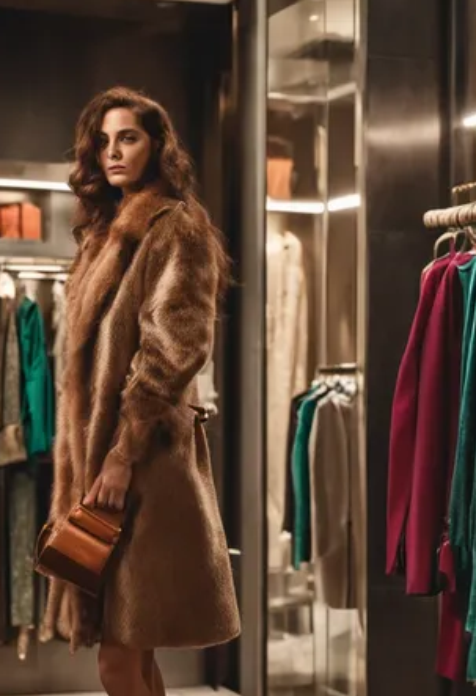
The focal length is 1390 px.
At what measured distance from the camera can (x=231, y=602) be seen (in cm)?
267

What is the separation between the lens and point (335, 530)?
350 centimetres

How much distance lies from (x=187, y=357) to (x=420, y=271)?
1104mm

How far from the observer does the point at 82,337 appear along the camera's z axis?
8.53ft

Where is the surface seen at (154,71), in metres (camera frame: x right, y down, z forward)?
(-0.16, -0.52, 2.64)

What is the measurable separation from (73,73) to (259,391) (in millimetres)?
699

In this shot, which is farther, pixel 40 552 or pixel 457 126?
pixel 457 126

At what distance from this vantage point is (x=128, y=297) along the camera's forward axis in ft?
8.53

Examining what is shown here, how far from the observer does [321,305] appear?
11.2 ft

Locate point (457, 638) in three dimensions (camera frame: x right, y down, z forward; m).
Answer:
(0.48, 0.63, 2.99)

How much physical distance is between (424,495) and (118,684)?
0.82 meters

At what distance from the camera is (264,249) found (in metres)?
2.75

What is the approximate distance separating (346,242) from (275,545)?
0.79 meters

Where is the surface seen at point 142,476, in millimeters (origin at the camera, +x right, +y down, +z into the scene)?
(-178, 240, 2584)

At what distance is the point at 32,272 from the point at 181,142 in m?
0.37

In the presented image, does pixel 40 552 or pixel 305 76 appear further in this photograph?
pixel 305 76

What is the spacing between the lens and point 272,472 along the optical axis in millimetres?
3327

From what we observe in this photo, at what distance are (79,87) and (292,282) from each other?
89cm

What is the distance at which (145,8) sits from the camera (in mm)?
2653

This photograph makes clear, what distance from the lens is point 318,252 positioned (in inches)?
133

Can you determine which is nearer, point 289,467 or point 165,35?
point 165,35
